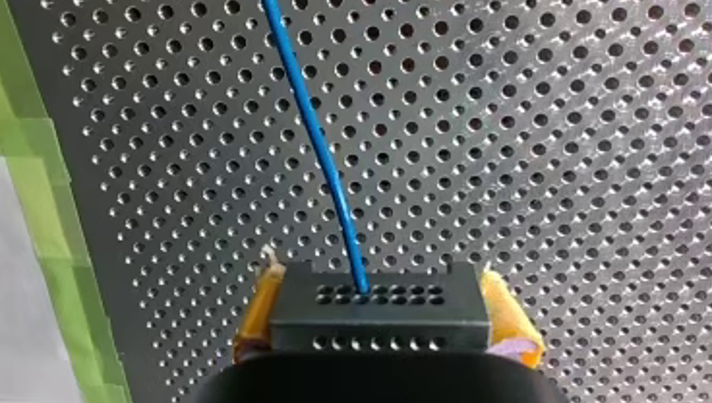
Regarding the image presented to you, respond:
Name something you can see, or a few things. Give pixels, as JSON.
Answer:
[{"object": "black connector", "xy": [376, 310]}]

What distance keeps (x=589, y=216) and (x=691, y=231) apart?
0.232 ft

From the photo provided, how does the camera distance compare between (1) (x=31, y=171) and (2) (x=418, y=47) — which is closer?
(2) (x=418, y=47)

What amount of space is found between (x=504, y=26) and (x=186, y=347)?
0.338 m

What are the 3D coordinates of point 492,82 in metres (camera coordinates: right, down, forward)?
(0.083, -0.072, 0.352)

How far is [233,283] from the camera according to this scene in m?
0.437

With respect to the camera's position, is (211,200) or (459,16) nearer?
(459,16)

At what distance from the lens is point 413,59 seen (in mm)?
349

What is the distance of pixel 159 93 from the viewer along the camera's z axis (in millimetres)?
371

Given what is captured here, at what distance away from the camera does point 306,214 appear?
40.5cm

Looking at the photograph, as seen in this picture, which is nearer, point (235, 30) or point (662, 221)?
point (235, 30)

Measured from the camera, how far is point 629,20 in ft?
1.082

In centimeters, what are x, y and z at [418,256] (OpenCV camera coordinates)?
(4.6, 4.0, 42.1)

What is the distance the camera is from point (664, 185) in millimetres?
375

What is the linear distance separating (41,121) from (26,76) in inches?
1.16

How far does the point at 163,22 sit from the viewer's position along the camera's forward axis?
35.0 centimetres

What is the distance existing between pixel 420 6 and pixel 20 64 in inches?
9.80

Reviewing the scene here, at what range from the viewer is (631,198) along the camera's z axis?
385 mm
